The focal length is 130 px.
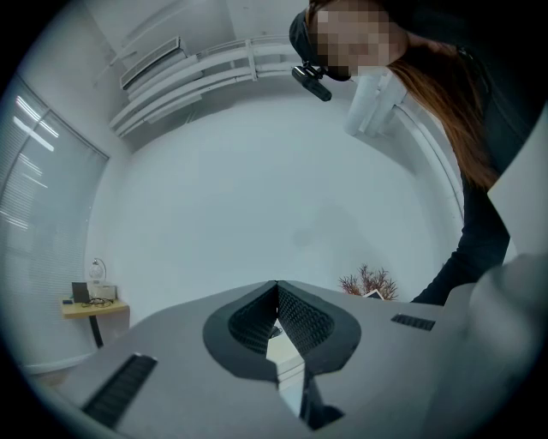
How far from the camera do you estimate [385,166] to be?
0.782 meters

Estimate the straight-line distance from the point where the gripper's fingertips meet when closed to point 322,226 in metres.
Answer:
0.640

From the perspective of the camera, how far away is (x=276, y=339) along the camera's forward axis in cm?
33.1

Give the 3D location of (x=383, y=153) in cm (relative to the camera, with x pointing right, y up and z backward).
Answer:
(90.8, 55.1, -82.4)

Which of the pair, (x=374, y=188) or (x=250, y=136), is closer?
(x=374, y=188)

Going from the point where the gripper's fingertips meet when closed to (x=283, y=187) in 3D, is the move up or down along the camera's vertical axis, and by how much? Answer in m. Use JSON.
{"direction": "up", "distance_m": 0.250}

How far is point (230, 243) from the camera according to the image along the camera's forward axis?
0.716 m

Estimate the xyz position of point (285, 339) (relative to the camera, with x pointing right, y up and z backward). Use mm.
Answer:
(36, -393, -331)

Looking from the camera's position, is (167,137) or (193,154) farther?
(167,137)

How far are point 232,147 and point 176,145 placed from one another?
727mm

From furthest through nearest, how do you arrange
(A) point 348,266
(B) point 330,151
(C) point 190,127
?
(C) point 190,127, (B) point 330,151, (A) point 348,266

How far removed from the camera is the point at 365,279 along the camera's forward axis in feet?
1.616

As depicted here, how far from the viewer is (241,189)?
32.02 inches

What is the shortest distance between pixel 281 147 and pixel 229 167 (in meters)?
0.412

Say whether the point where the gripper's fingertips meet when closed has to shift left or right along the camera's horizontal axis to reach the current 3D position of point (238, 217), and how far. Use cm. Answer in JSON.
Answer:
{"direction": "left", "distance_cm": 22.4}

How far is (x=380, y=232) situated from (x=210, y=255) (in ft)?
3.375

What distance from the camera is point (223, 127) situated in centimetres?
104.8

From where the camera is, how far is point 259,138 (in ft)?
3.096

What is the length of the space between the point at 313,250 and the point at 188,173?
1.086m

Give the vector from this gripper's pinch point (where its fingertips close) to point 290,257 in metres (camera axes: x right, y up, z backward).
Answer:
(0.077, -0.152, -0.554)

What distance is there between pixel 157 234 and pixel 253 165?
2.956 feet

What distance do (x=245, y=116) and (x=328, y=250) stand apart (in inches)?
54.68

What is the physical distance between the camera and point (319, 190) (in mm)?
762

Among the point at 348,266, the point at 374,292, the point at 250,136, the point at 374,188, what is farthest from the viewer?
the point at 250,136

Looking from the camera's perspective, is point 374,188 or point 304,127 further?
point 304,127

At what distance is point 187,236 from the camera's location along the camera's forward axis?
75.4 cm

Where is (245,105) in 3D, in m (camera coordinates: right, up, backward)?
(-0.326, 1.271, -1.149)
